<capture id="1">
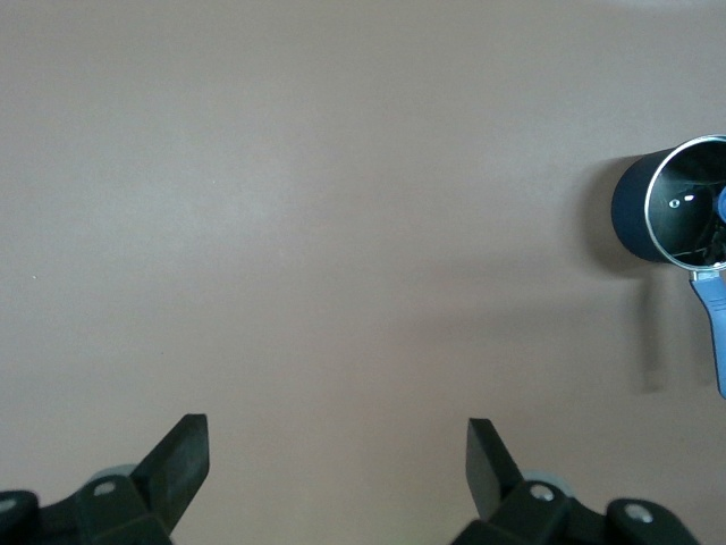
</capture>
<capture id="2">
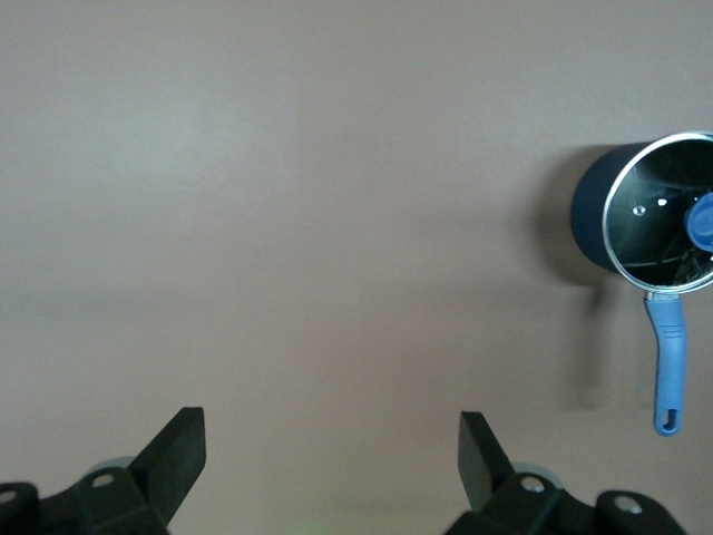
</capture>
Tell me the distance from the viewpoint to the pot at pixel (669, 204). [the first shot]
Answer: approx. 60.0 centimeters
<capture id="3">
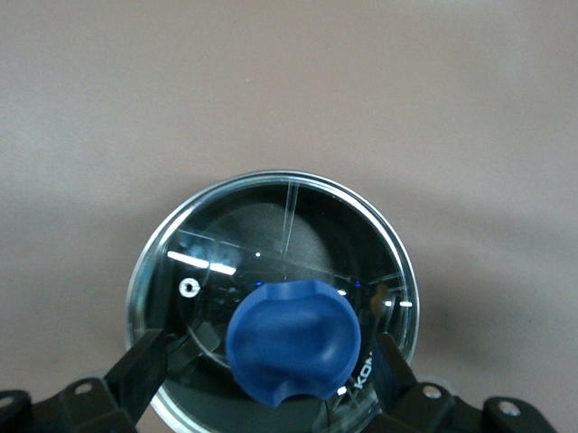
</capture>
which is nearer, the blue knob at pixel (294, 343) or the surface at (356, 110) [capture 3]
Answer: the blue knob at pixel (294, 343)
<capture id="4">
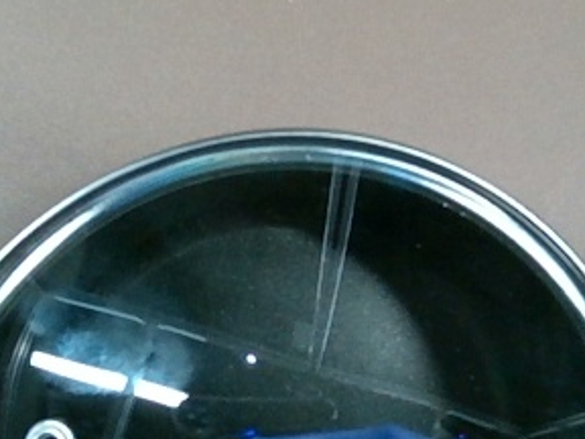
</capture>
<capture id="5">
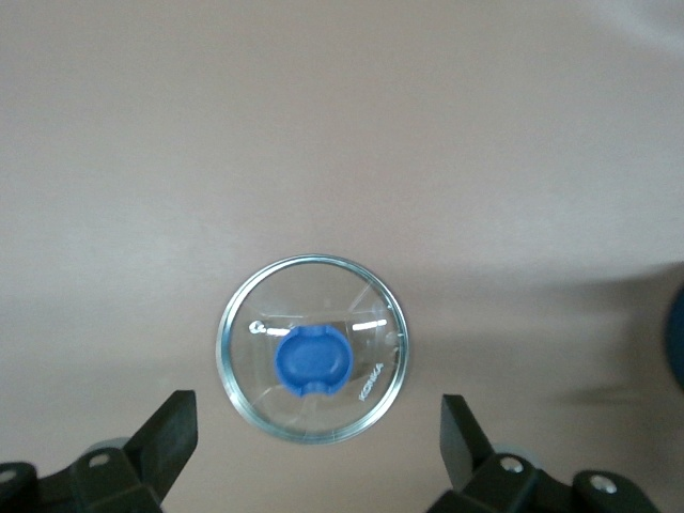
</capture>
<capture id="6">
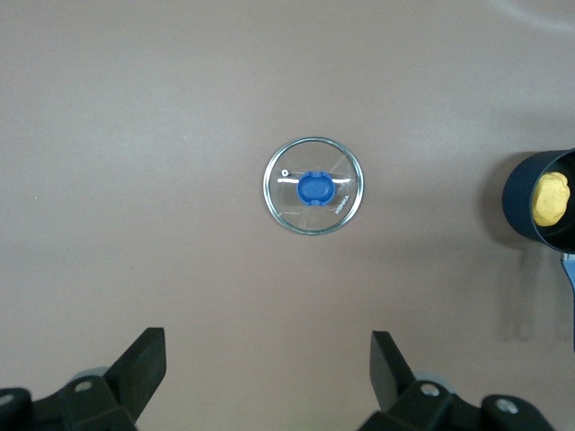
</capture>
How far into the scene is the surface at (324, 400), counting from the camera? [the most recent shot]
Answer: approx. 67.5 centimeters
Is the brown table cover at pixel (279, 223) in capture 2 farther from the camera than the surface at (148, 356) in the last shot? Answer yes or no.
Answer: yes
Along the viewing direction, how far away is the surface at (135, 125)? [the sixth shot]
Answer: approx. 59.7 centimeters
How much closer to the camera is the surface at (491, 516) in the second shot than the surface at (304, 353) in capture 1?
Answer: 55.3 centimeters
